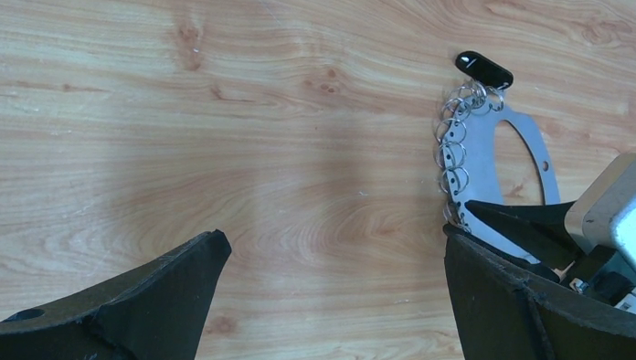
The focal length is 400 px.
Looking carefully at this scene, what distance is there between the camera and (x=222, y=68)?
24.3cm

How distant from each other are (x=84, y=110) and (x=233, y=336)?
15.5cm

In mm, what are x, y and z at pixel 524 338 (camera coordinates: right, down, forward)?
(46, 35, 84)

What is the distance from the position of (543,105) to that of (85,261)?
0.37 m

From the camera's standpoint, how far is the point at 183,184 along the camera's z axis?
0.23 m

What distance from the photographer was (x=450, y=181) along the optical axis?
0.30m

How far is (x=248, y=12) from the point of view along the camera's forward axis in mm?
249

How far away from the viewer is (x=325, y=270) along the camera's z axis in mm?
268

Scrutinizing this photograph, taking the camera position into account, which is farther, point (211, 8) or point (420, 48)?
point (420, 48)

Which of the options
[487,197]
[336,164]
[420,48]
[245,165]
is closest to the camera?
[245,165]

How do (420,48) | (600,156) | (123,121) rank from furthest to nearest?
1. (600,156)
2. (420,48)
3. (123,121)

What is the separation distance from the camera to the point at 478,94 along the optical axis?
0.32m

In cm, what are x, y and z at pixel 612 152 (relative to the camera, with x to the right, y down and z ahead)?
(30.2, -2.9, 39.0)

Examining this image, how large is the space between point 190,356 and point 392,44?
246 mm

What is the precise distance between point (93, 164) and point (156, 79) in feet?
0.19

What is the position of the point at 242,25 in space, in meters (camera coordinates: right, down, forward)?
(-0.046, -0.095, 0.247)

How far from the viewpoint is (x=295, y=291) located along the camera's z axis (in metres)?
0.26

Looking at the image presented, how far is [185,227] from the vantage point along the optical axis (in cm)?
23.4

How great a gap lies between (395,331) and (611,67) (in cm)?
34.6

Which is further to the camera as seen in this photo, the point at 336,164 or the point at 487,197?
the point at 487,197

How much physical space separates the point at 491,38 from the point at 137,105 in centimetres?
27.5

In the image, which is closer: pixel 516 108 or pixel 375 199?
pixel 375 199

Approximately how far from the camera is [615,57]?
392 millimetres
